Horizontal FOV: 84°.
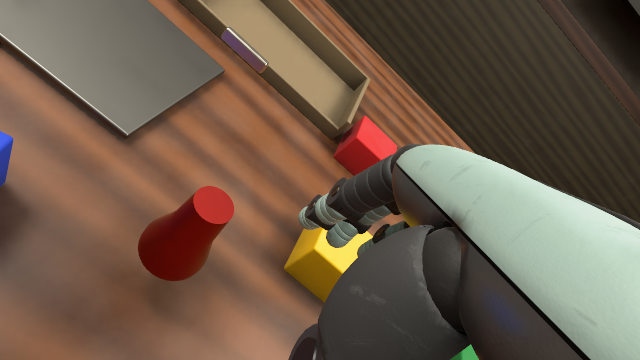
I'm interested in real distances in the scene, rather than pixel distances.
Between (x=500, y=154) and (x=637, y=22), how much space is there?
0.77m

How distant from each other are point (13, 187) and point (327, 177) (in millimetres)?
252

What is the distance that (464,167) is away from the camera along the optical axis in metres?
0.09

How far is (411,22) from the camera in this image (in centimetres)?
170.2

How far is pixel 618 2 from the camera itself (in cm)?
146.7

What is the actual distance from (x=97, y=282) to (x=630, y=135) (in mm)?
2253

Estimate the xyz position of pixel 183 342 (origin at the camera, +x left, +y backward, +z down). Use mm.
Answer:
(77, -200, 91)

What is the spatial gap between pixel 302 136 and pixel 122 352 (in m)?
0.26

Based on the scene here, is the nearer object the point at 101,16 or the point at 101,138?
the point at 101,138

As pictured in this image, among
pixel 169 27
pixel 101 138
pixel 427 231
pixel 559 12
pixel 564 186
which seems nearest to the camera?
pixel 427 231

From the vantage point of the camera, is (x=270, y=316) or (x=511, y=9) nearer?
(x=270, y=316)

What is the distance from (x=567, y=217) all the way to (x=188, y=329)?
7.99 inches

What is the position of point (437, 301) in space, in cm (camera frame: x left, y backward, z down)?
(-2.4, -7.2, 2.5)

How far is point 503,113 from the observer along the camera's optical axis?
1.83 metres

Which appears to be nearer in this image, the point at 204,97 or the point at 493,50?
the point at 204,97

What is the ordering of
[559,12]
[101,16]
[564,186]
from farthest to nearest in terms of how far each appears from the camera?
[564,186] > [559,12] > [101,16]

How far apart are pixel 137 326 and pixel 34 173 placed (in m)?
0.10

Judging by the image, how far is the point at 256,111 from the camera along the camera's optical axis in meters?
0.36

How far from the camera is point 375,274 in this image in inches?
3.09

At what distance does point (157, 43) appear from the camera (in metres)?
0.31

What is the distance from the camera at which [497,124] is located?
73.47 inches

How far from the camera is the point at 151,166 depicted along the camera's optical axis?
247 millimetres

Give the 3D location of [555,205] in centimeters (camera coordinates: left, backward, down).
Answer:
(-4.3, -6.4, 0.5)
